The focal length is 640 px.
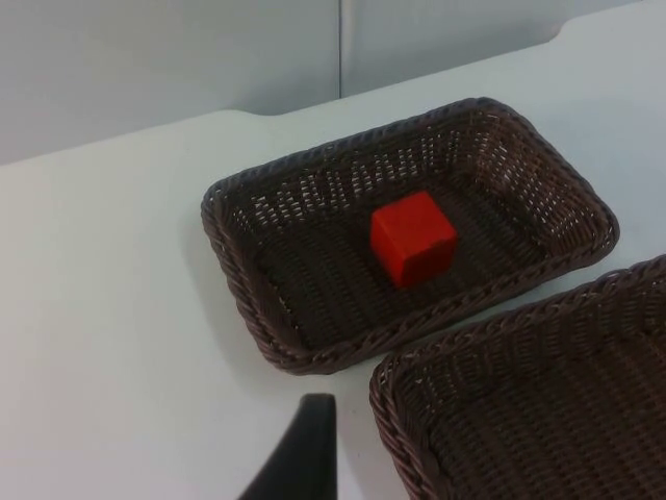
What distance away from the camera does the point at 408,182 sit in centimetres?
58.6

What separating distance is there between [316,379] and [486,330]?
134 mm

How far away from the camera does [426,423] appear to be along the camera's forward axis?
0.452 m

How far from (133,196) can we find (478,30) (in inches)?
16.73

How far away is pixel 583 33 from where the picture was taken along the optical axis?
2.467 ft

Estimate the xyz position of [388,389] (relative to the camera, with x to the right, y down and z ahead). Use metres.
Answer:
(0.034, 0.083, 0.417)

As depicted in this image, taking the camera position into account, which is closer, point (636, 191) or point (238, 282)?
point (238, 282)

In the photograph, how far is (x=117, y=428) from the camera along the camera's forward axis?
0.468 metres

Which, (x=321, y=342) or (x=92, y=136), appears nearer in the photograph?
(x=321, y=342)

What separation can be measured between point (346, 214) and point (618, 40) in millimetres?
421

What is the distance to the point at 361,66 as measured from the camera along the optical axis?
2.307ft

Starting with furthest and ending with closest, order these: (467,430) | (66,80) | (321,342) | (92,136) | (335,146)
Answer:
(92,136)
(66,80)
(335,146)
(321,342)
(467,430)

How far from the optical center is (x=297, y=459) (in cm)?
8.7

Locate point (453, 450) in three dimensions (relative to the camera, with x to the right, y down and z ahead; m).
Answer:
(0.080, 0.131, 0.444)

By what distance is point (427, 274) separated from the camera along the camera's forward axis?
0.514 meters

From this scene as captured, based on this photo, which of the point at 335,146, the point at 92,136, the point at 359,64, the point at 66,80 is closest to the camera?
the point at 335,146

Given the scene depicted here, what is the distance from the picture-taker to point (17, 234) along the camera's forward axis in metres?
0.576

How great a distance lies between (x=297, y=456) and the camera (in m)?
0.088

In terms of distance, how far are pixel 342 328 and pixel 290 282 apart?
0.200 feet

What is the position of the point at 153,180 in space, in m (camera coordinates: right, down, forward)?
(-0.176, -0.077, 0.615)

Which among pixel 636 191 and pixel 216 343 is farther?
pixel 636 191

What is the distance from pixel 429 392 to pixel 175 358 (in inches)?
7.82

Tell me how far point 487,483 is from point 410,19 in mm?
477
